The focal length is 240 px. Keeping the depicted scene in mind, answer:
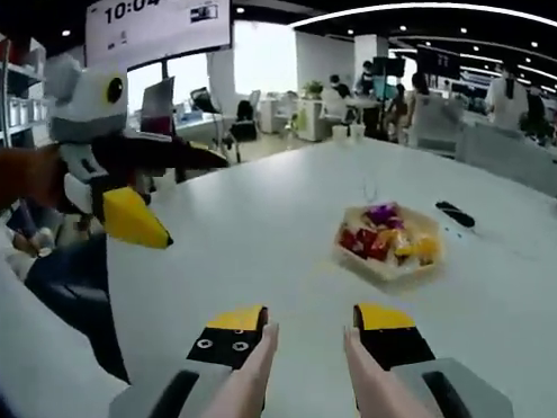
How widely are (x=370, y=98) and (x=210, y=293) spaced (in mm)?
4542

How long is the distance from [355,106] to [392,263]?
3656 millimetres

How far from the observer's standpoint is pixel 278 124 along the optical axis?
4.653m

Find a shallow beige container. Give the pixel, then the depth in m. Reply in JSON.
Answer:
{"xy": [425, 265], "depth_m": 0.330}

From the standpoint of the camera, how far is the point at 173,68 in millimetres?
3724

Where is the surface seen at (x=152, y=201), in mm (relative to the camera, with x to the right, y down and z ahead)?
(-382, -18, 647)

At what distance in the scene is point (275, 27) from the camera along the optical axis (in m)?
4.427

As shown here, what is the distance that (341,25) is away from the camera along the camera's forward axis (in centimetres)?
470.8

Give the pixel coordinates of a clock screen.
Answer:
[159,15]

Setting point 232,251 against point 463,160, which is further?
point 463,160

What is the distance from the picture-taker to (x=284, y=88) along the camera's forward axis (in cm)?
519.8

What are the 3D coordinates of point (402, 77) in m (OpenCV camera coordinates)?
(1.904, -2.091, 2.970)

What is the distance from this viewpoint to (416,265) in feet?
1.071

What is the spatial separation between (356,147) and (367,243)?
726 mm

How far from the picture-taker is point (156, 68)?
3414mm

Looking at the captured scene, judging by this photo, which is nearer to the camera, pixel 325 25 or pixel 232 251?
pixel 232 251

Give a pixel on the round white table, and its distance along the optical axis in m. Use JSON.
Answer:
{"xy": [285, 209], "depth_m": 0.553}

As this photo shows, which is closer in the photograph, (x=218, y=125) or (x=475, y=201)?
(x=475, y=201)

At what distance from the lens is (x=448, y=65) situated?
6.142 feet

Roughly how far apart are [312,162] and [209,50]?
539mm
